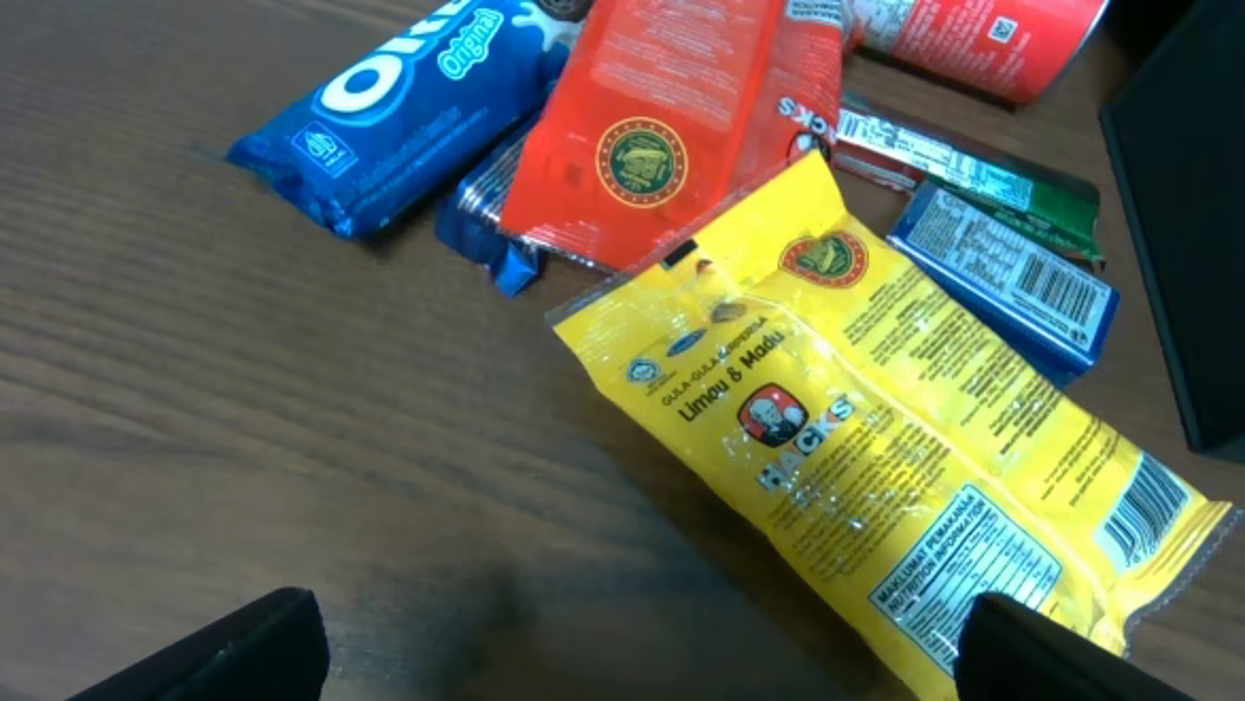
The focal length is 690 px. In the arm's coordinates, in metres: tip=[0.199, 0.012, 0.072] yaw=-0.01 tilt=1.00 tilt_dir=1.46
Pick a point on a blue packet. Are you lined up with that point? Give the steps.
Blue packet: pixel (379, 137)
Going straight down, the gripper lands at: (577, 697)
Offset right in the picture ≈ -0.070 m
Offset up in the picture ≈ 0.149 m
Picture right, in the arm's axes = (cos(yaw), sin(yaw)) = (cos(-0.01), sin(-0.01)) = (1.000, -0.010)
Picture up, in the arm's axes = (-sin(yaw), cos(yaw)) = (0.010, 1.000)
Move = offset right × picture right + offset up × picture up = -0.070 × (1.000, -0.010) + 0.149 × (0.010, 1.000) = (-0.069, 0.150) m
New position = tip + move = (0.199, 0.012) + (-0.069, 0.150) = (0.130, 0.162) m
Distance to move = √((-0.069)² + 0.150²) = 0.165 m
Lined up (within 0.02 m)? 0.165 ≥ 0.02, so no
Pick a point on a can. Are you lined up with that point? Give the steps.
Can: pixel (1001, 45)
Going straight down, the gripper lands at: (577, 697)
Offset right in the picture ≈ 0.156 m
Offset up in the picture ≈ 0.240 m
Picture right, in the arm's axes = (cos(yaw), sin(yaw)) = (cos(-0.01), sin(-0.01)) = (1.000, -0.010)
Picture up, in the arm's axes = (-sin(yaw), cos(yaw)) = (0.010, 1.000)
Move = offset right × picture right + offset up × picture up = 0.156 × (1.000, -0.010) + 0.240 × (0.010, 1.000) = (0.158, 0.238) m
New position = tip + move = (0.199, 0.012) + (0.158, 0.238) = (0.357, 0.250) m
Distance to move = √(0.158² + 0.238²) = 0.286 m
Lined up (within 0.02 m)? 0.286 ≥ 0.02, so no
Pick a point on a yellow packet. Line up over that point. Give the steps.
Yellow packet: pixel (935, 487)
Going straight down, the gripper lands at: (577, 697)
Offset right in the picture ≈ 0.088 m
Offset up in the picture ≈ 0.048 m
Picture right, in the arm's axes = (cos(yaw), sin(yaw)) = (cos(-0.01), sin(-0.01)) = (1.000, -0.010)
Picture up, in the arm's axes = (-sin(yaw), cos(yaw)) = (0.010, 1.000)
Move = offset right × picture right + offset up × picture up = 0.088 × (1.000, -0.010) + 0.048 × (0.010, 1.000) = (0.088, 0.047) m
New position = tip + move = (0.199, 0.012) + (0.088, 0.047) = (0.287, 0.059) m
Distance to move = √(0.088² + 0.047²) = 0.100 m
Lined up before moving (within 0.02 m)? 0.100 ≥ 0.02, so no
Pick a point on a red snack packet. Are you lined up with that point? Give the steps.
Red snack packet: pixel (700, 92)
Going straight down, the gripper lands at: (577, 697)
Offset right in the picture ≈ 0.027 m
Offset up in the picture ≈ 0.174 m
Picture right, in the arm's axes = (cos(yaw), sin(yaw)) = (cos(-0.01), sin(-0.01)) = (1.000, -0.010)
Picture up, in the arm's axes = (-sin(yaw), cos(yaw)) = (0.010, 1.000)
Move = offset right × picture right + offset up × picture up = 0.027 × (1.000, -0.010) + 0.174 × (0.010, 1.000) = (0.029, 0.174) m
New position = tip + move = (0.199, 0.012) + (0.029, 0.174) = (0.228, 0.186) m
Distance to move = √(0.029² + 0.174²) = 0.176 m
Lined up (within 0.02 m)? 0.176 ≥ 0.02, so no
